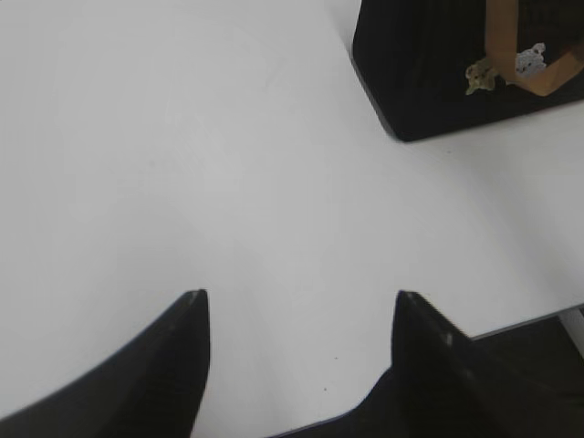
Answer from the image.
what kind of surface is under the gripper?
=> a plain white tabletop
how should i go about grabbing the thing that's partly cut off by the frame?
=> move to see all of it, then grip gently
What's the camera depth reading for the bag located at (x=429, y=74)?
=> 0.362 meters.
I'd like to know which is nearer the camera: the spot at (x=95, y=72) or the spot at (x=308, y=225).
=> The spot at (x=308, y=225).
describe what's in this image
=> A mostly empty white surface with dark gripper fingers at the bottom and part of a black item with a tan band and small gold and silver shapes at the top right.
